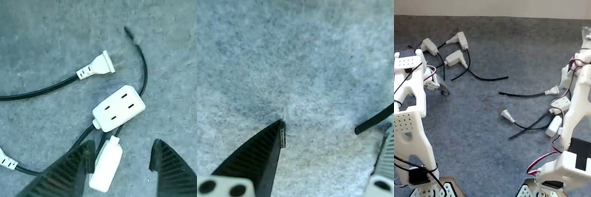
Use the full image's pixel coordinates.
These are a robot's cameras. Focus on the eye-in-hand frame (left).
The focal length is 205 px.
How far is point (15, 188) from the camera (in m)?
0.246
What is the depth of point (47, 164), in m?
0.240
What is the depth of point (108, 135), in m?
0.232
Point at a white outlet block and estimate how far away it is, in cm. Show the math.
Position in the image: (119, 109)
Opposite edges: (97, 122), (138, 95)
Apparent size = √((138 − 97)² + (122 − 95)²) = 49 px
Actual size ≈ 5.1 cm
Depth = focal length × actual size ÷ apparent size = 205 × 5.1 ÷ 49 = 21.3 cm
